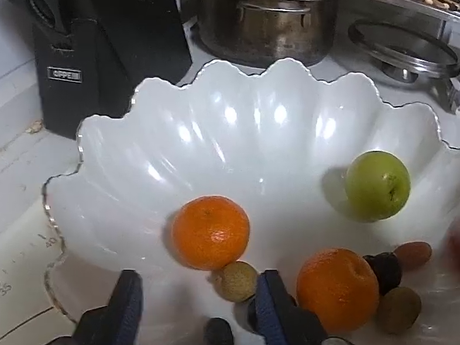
**If a scanner moves across this frame right to left, which of the green apple @ [377, 177] or the mandarin @ [210, 227] gets scanned earlier? Format: JSON**
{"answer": "the green apple"}

**Trimming the image from the bottom edge upward, which of the mandarin @ [210, 227] or the dark blueberry @ [218, 333] stays visible longer? Format: JSON**
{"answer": "the mandarin"}

**If paper is unrolled rightward across the image from beyond both, which of the green apple @ [377, 177] or the mandarin @ [210, 227] vanishes under it first? Format: JSON**
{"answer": "the mandarin"}

**With pixel rows counted downward from the top edge, which has the larger row number, the green apple @ [377, 177] or the dark blueberry @ [218, 333]? Format: JSON**
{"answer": "the dark blueberry"}

